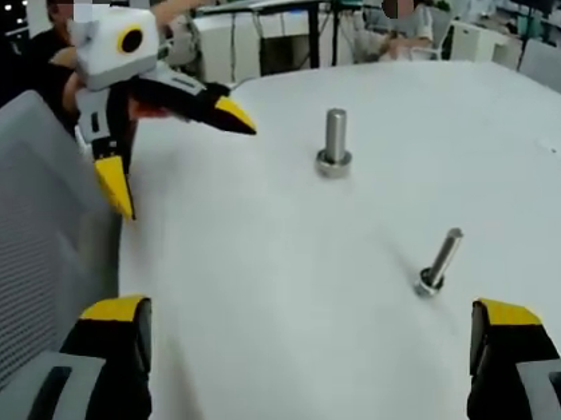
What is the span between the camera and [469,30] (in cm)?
230.6

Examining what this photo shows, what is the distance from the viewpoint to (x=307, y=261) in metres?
0.21

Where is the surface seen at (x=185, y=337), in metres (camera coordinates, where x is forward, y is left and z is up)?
(0.169, 0.064, -0.086)

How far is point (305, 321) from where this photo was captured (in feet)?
0.57

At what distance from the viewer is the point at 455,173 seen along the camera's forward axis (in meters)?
0.28

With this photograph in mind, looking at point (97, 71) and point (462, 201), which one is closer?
point (97, 71)

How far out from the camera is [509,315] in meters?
0.07

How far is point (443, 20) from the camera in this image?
195.4 cm

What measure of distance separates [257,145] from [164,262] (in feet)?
0.62

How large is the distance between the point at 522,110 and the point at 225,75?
1.99m

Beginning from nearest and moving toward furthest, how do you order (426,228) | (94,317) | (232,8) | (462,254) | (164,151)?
(94,317) < (462,254) < (426,228) < (164,151) < (232,8)

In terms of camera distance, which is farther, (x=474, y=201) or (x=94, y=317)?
(x=474, y=201)

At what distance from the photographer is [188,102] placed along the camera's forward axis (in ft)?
0.78

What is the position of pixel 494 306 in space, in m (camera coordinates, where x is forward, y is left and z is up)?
(0.081, -0.080, -0.040)

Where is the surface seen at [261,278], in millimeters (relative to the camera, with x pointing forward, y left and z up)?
(202, 14, -50)

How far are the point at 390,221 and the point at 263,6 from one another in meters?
0.56

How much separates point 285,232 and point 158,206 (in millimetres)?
132

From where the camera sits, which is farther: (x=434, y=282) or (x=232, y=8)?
(x=232, y=8)

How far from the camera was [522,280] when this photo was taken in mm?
166

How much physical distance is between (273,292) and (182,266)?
2.96 inches

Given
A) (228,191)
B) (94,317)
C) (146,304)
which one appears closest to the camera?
(94,317)

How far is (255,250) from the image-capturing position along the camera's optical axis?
0.727ft

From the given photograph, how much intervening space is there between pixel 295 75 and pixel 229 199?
400 mm
